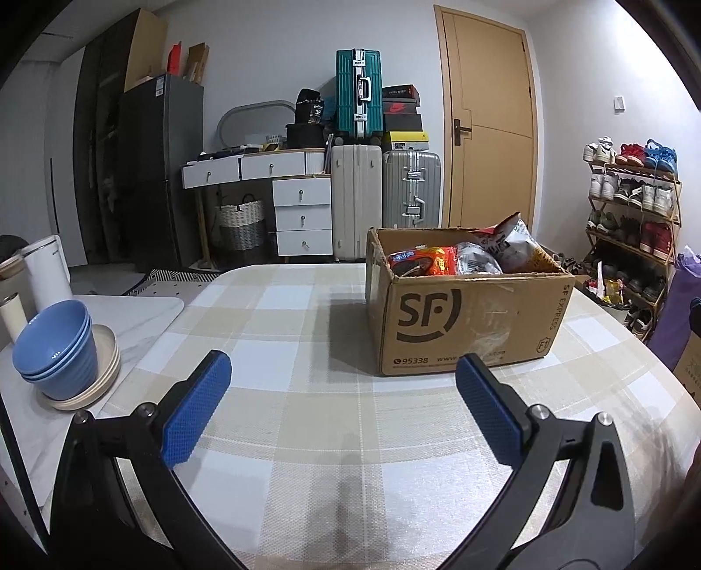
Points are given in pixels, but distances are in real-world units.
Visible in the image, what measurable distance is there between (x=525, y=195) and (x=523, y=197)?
38 millimetres

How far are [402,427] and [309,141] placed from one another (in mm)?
1807

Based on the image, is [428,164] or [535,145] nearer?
[428,164]

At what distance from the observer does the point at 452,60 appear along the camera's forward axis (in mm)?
1890

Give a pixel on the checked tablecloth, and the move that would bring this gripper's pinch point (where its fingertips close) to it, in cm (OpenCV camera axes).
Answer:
[285, 316], offset (-8.2, 1.9, 23.2)

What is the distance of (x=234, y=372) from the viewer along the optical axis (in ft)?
0.837

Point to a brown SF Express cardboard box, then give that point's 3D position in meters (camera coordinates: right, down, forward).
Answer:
(465,325), at (0.104, 0.042, 0.217)

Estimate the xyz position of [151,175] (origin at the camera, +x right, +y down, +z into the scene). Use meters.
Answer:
(-1.480, -0.776, 1.566)

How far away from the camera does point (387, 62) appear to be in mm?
1899

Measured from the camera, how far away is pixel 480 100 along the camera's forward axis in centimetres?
206.3

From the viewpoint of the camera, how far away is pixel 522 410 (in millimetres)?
63

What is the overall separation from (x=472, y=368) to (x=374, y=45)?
9.167ft

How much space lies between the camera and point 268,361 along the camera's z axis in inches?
10.79

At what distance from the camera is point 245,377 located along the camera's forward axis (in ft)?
0.818

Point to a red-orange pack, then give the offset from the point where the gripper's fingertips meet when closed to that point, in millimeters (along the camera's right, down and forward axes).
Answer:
(432,260), offset (86, -51, 126)

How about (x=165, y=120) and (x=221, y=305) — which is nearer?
(x=221, y=305)

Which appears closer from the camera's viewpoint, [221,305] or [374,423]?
[374,423]

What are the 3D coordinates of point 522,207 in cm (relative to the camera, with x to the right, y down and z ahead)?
(199.4, -78.1, 249.1)

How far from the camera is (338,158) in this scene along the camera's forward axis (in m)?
1.637

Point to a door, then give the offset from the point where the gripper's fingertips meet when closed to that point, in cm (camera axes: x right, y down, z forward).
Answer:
[491,123], offset (150.4, -161.4, 202.7)

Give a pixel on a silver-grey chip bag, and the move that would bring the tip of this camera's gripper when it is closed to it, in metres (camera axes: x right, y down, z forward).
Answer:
(513, 239), offset (0.183, -0.075, 0.122)

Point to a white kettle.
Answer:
[46,272]

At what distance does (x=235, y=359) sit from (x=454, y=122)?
2729mm
